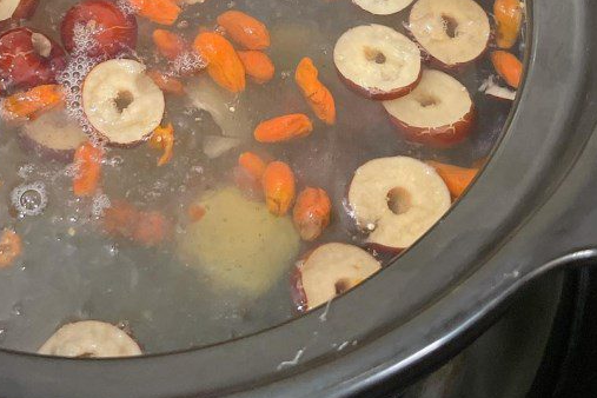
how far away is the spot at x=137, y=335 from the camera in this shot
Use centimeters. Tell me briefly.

29.2 centimetres or so.

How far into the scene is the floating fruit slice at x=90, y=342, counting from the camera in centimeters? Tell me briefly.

Looks like 28.9 centimetres.

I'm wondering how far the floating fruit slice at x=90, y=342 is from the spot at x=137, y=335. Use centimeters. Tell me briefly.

Around 1.0 centimetres.

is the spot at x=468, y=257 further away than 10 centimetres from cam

yes

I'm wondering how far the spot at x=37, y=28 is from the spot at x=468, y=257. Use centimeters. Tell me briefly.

Roughly 11.5 centimetres.

